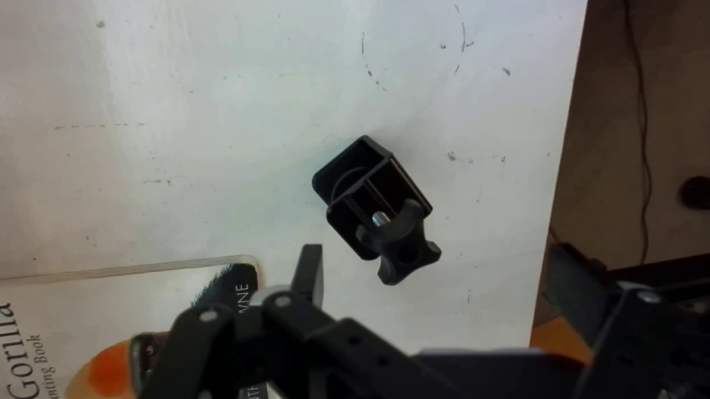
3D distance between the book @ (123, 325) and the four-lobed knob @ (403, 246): 222 mm
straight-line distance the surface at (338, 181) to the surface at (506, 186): 147 mm
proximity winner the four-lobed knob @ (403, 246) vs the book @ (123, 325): The four-lobed knob
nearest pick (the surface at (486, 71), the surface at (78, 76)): The surface at (78, 76)
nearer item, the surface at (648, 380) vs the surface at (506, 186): The surface at (648, 380)
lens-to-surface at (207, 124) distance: 273 mm
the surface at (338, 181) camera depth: 274 mm
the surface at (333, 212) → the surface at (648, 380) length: 178 mm
